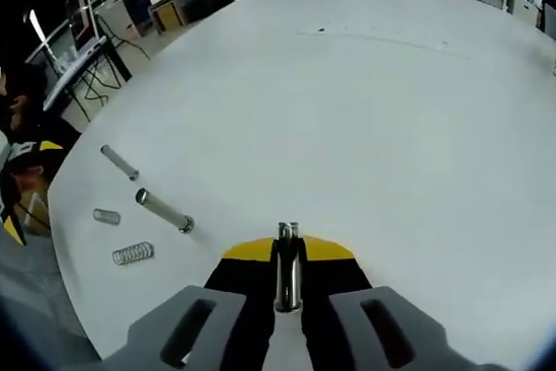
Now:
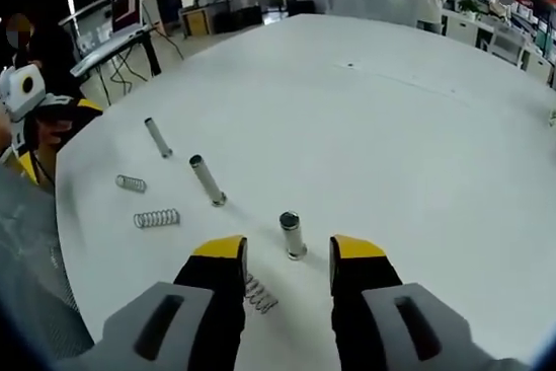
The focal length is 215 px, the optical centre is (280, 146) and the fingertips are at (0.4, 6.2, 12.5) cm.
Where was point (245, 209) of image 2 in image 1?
[212, 232]
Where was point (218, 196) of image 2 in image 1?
[183, 222]
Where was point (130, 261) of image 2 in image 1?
[119, 299]
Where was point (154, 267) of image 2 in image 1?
[139, 300]
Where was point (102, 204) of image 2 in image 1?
[88, 241]
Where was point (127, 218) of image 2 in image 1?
[108, 255]
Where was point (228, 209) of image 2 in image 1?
[196, 234]
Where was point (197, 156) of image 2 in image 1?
[143, 191]
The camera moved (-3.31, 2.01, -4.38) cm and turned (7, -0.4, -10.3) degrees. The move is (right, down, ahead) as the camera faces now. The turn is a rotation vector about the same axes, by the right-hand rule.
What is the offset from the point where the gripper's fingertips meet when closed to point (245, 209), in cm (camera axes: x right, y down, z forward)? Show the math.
Same point in image 1: (212, 232)
Lens distortion: too large to triangulate
Depth by eye ≈ 19.1 cm
Right of the camera ≈ -3.3 cm
Down from the camera ≈ 5.8 cm
Offset = (right, down, depth) - fingertips = (-3.3, 5.8, 19.1) - (0.4, 6.2, 12.5) = (-3.7, -0.4, 6.6) cm
Would closing now pinch that exact spot? no
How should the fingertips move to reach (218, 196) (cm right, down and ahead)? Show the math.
Same point in image 1: (183, 222)
Lens distortion: too large to triangulate
Depth by eye ≈ 19.1 cm
Right of the camera ≈ -5.8 cm
Down from the camera ≈ 4.6 cm
Offset = (right, down, depth) - fingertips = (-5.8, 4.6, 19.1) - (0.4, 6.2, 12.5) = (-6.2, -1.6, 6.6) cm
Would closing now pinch that exact spot? no
